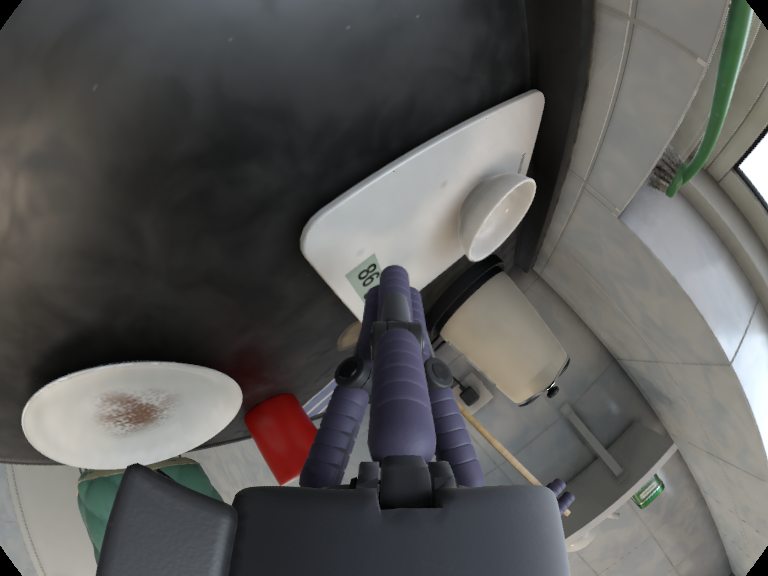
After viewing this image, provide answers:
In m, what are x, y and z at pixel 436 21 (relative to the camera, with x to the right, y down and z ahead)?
(0.026, -0.130, 0.090)

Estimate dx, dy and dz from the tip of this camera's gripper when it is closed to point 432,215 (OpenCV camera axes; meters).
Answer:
(0.030, -0.058, 0.059)

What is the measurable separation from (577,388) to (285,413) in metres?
0.627

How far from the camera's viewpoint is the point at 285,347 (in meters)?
0.233

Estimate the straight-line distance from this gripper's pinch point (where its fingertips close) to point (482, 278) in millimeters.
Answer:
307

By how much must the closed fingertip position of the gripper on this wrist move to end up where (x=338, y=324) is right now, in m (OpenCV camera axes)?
(-0.049, 0.029, 0.135)

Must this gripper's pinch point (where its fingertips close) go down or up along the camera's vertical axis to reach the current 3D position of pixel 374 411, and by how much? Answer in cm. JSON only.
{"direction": "down", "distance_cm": 1.9}

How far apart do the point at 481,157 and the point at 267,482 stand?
3.746 ft

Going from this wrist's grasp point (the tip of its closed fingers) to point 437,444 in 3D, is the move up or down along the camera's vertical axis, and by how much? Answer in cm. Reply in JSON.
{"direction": "down", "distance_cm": 4.6}

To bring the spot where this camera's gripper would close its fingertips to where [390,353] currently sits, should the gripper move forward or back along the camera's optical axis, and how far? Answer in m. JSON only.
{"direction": "back", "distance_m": 0.060}

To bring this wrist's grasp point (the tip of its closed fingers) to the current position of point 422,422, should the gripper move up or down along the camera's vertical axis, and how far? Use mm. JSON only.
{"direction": "down", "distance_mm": 19}

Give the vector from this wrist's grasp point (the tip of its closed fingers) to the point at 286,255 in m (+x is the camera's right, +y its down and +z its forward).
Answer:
(-0.062, -0.026, 0.025)

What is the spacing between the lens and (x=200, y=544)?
0.023m

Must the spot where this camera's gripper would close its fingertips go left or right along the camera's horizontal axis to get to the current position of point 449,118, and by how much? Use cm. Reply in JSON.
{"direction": "right", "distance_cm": 3.7}

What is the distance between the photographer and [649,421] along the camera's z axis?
0.411 metres

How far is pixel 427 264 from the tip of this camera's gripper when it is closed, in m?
0.125

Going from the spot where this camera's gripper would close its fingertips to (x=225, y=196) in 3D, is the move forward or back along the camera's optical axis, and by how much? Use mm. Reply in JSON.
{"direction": "back", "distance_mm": 27}

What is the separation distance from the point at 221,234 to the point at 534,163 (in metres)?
0.309

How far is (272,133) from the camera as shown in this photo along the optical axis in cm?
9.6

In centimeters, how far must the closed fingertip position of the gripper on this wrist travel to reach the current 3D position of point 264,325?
11.1
